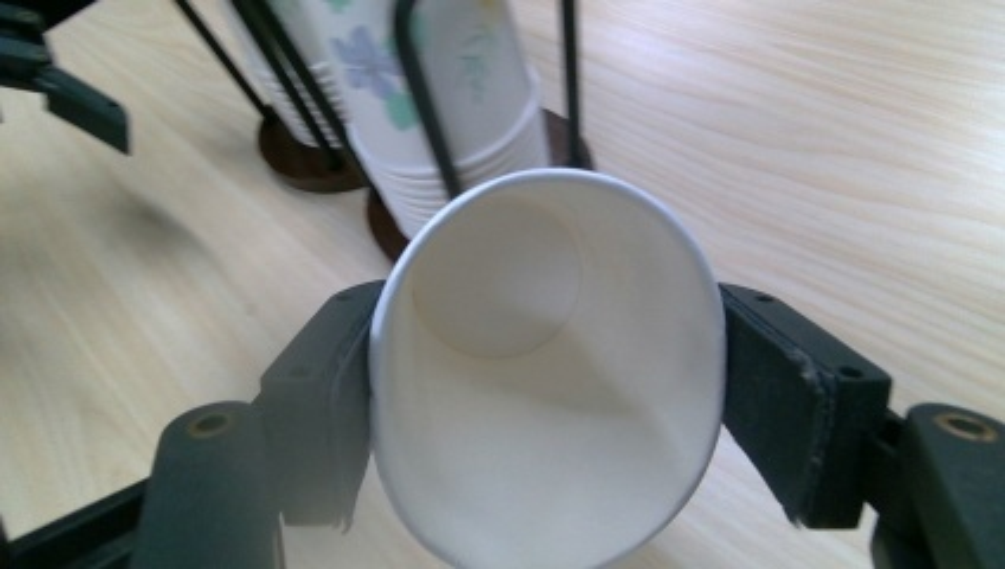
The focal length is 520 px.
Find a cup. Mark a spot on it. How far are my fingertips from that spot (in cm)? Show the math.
Where the fingertips would meet: at (542, 313), depth ≈ 11.2 cm
Cup: at (548, 328), depth ≈ 16.6 cm
Ahead = object depth − fingertip depth = 16.6 − 11.2 = 5.4 cm
Right of the fingertips ≈ 0.6 cm
Down from the fingertips ≈ 0.8 cm
Distance = √(ahead² + right² + down²) = √(5.4² + 0.6² + 0.8²) = 5.5 cm
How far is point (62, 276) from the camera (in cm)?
27.4
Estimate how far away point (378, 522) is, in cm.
17.9
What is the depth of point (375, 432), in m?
0.084
